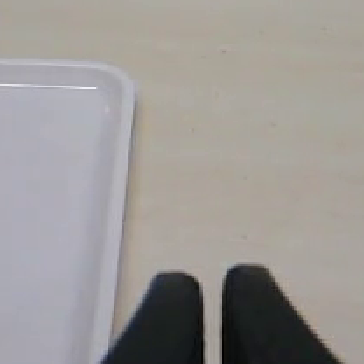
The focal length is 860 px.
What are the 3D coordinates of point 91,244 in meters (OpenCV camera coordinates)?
(-0.043, 0.029, 0.410)

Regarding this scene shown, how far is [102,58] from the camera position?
54.8cm

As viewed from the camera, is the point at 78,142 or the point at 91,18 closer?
the point at 78,142

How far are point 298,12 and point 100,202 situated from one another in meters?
0.246

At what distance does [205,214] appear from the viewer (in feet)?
1.410

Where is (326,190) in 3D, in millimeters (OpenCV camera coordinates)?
(75, 4, 447)

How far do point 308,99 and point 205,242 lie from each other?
0.476 ft

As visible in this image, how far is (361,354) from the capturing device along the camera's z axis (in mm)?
362

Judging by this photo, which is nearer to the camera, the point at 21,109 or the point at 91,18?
the point at 21,109

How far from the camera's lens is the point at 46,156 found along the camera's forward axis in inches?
18.24

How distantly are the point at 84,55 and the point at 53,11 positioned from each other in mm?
67

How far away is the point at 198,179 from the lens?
1.480 feet

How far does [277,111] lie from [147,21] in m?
0.136

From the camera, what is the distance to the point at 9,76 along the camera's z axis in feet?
1.695

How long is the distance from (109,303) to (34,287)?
0.126 ft

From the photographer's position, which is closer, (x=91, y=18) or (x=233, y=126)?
(x=233, y=126)

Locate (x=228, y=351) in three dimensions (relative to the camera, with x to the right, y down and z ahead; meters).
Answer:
(0.005, 0.020, 0.104)

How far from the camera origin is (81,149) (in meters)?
0.468

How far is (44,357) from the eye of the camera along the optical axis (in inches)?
14.05

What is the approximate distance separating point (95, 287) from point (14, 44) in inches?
9.13

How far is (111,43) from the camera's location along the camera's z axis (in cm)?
56.5
